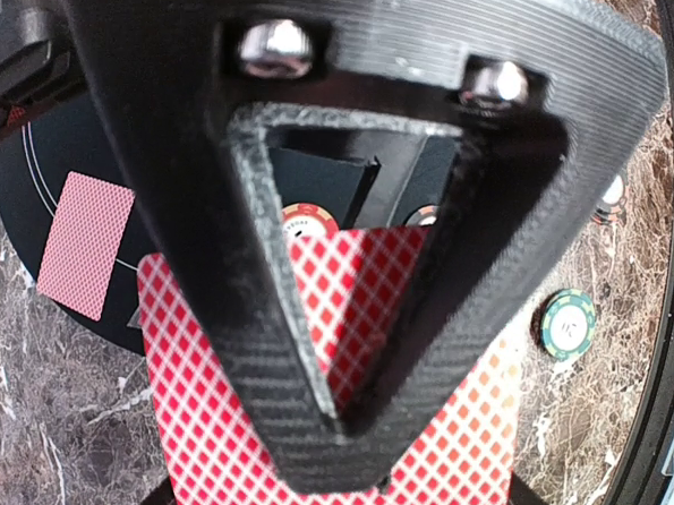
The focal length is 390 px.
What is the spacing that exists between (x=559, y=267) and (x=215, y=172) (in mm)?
240

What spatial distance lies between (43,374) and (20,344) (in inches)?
1.21

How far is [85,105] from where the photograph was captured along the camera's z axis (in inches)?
9.03

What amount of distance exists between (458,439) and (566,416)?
21.7cm

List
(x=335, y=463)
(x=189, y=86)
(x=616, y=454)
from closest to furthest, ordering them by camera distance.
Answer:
1. (x=189, y=86)
2. (x=335, y=463)
3. (x=616, y=454)

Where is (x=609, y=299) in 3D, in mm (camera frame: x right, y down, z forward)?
(185, 31, 218)

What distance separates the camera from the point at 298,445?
0.052m

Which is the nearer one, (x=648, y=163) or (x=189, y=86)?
(x=189, y=86)

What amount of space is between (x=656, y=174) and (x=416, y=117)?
0.304 m

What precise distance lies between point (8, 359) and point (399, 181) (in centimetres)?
30.8

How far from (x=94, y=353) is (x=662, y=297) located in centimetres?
40.4

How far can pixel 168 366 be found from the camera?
0.061 metres

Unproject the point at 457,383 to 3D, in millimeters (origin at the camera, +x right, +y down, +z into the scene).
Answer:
(17, 18, 51)

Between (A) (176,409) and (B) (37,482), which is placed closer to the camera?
(A) (176,409)

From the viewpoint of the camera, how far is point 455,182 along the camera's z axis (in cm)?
5.0

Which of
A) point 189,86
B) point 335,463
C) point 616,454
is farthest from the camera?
point 616,454

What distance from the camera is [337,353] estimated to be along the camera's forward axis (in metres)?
0.060

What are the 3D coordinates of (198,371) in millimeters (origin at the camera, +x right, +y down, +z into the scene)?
(-23, 20, 61)

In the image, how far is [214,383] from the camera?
0.061 metres

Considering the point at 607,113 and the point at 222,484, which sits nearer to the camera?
the point at 607,113

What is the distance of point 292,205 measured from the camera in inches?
8.21

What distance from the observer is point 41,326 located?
0.219 m

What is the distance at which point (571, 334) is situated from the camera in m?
0.207
